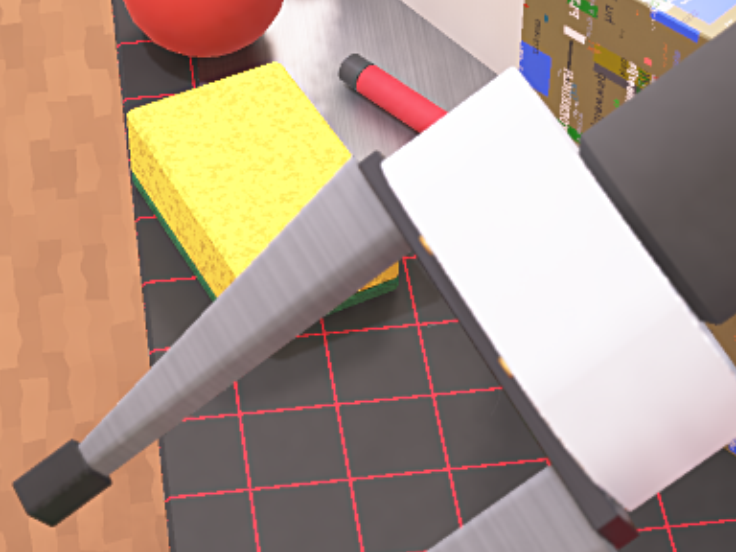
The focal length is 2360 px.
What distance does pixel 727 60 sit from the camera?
485mm

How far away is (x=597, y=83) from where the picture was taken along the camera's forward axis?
33.25 inches

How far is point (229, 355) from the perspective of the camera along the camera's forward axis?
528 mm

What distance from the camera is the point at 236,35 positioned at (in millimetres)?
1034

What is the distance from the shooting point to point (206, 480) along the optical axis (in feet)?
2.939

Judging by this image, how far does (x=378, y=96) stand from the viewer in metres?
1.033

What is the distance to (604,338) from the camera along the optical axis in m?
0.469

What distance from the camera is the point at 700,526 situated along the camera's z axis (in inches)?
34.77
